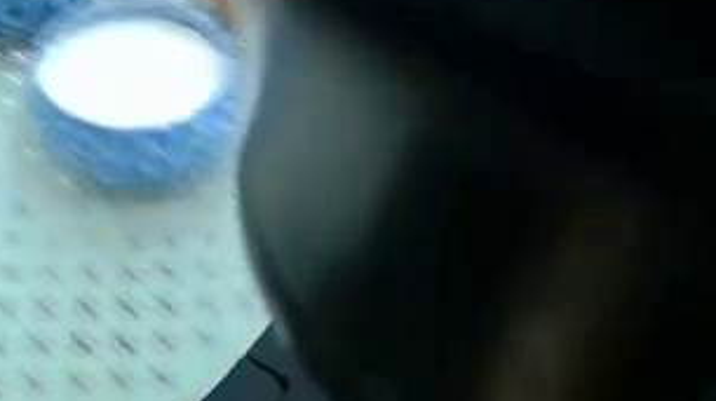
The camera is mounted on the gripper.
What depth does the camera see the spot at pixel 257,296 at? 220 millimeters.
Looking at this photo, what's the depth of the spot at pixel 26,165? 234 millimeters.
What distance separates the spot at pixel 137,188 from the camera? 234 millimeters.
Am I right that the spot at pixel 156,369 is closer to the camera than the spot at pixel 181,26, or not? Yes.
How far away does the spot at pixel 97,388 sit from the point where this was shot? 196 millimeters.
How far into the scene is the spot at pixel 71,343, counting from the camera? 202 millimeters.
